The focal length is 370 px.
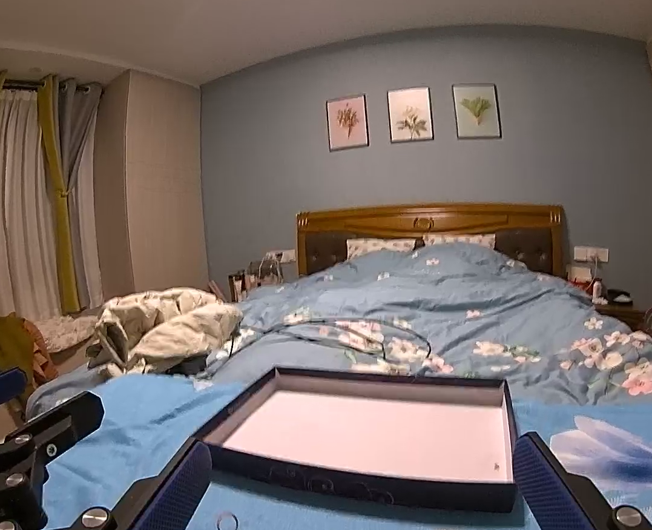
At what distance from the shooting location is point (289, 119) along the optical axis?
2.74m

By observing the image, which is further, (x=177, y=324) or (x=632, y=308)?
(x=632, y=308)

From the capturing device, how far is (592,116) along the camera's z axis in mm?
1876

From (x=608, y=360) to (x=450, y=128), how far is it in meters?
2.02

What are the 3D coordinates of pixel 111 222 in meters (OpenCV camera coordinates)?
(-1.598, -0.385, 2.453)

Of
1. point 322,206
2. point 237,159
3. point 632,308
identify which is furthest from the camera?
point 237,159

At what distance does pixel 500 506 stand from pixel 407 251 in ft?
6.82

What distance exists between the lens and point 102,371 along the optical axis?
702 millimetres

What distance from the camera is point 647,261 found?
1.81m

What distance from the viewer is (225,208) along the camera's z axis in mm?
3057

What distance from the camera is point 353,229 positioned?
100.08 inches

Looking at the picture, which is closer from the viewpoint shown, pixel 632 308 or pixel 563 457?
pixel 563 457

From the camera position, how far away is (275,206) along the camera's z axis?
9.385 feet

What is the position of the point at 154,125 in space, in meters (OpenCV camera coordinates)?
(-1.350, -1.153, 2.575)

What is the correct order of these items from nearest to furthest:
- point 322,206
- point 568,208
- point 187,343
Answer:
1. point 187,343
2. point 568,208
3. point 322,206

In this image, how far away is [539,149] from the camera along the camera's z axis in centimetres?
206.5

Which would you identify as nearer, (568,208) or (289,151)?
(568,208)

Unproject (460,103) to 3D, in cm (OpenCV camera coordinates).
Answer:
(86.1, -112.8, 224.0)

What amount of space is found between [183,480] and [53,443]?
7.7cm

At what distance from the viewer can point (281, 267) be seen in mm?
2878

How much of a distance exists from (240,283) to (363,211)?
39.92 inches

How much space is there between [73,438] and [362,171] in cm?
257.3

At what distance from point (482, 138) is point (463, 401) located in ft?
7.41
